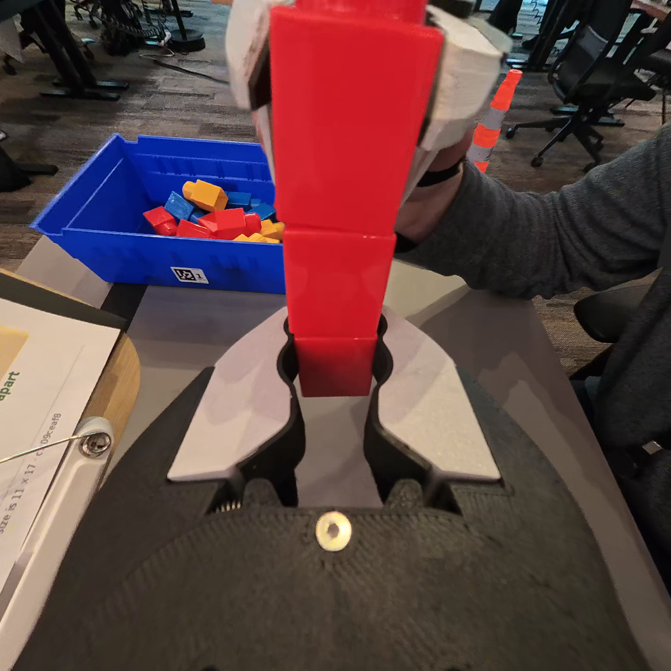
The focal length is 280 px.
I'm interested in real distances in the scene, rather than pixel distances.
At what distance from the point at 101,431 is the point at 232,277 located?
0.268 meters

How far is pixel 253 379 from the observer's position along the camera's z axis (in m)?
0.086

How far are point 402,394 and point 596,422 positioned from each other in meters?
0.418

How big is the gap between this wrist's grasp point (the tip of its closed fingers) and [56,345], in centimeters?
14.3

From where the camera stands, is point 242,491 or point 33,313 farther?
point 33,313

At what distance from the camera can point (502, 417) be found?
7.5cm

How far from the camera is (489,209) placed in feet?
0.906

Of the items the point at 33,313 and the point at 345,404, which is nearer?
the point at 33,313

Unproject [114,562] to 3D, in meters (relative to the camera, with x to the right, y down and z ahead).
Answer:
(-0.038, 0.039, 0.048)

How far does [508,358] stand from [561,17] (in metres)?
4.286

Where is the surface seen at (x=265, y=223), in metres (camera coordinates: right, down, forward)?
(-0.107, -0.171, 0.430)

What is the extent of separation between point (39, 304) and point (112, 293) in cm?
29.5

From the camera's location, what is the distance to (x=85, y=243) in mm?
327

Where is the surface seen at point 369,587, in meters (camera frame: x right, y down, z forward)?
(0.005, 0.038, 0.043)

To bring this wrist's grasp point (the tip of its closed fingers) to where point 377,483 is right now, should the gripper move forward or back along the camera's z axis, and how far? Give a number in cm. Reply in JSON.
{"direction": "forward", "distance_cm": 14.4}

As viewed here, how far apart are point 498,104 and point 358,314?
4.748 feet

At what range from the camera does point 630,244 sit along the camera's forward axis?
29.3cm

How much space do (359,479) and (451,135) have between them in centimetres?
29.5

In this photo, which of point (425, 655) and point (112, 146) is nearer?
point (425, 655)

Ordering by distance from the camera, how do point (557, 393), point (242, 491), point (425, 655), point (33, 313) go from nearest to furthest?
1. point (425, 655)
2. point (242, 491)
3. point (33, 313)
4. point (557, 393)

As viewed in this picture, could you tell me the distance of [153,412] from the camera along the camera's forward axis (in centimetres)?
31.2

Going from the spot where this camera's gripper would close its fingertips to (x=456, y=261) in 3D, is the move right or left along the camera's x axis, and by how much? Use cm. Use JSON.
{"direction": "right", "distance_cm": 13.4}

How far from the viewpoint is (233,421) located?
73mm

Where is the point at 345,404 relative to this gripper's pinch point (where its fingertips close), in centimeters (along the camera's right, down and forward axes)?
(1.2, 9.1, 18.6)

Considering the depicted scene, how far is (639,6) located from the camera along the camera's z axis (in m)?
1.734

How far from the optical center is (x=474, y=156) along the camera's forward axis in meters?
1.219

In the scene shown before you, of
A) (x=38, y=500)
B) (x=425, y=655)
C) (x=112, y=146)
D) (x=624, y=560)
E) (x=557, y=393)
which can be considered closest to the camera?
(x=425, y=655)
